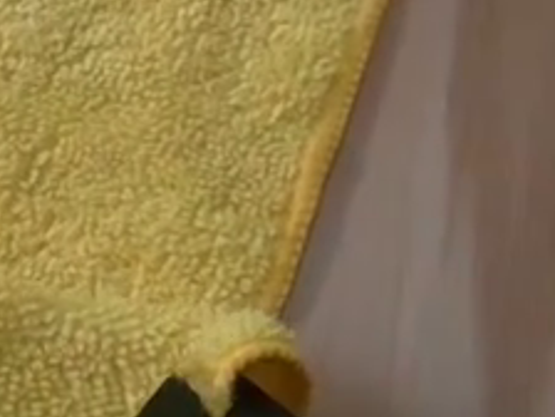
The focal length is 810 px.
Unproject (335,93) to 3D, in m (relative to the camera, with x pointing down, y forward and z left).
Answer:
(-0.021, 0.153, -0.010)

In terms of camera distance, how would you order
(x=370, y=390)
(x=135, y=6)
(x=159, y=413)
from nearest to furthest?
(x=159, y=413), (x=370, y=390), (x=135, y=6)

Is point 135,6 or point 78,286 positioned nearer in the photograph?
point 78,286

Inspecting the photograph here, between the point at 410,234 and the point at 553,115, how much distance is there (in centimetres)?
3.5

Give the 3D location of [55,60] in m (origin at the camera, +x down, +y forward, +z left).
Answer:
(-0.028, 0.152, 0.043)

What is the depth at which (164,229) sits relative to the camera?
0.142 meters

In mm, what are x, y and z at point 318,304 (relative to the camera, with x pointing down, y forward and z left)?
(17, 141, -7)

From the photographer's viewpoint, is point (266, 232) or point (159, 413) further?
point (266, 232)

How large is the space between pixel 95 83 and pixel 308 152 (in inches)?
1.65

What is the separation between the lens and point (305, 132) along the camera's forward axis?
0.150 m

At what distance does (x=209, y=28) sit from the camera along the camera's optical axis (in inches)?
6.13

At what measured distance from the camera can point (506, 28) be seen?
16.4 cm

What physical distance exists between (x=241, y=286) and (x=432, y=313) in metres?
0.033

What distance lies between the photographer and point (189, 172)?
0.146 meters

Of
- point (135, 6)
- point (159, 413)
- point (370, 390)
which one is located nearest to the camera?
point (159, 413)

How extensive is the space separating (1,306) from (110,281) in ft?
0.068

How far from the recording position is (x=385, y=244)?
14.6 cm

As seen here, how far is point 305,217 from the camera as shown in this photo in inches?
5.70

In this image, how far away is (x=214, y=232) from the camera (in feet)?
0.466

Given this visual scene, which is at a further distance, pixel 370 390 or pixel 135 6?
pixel 135 6

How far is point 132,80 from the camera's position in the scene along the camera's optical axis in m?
0.151

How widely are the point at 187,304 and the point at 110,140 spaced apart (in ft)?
0.114

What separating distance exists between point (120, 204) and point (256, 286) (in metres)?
0.029
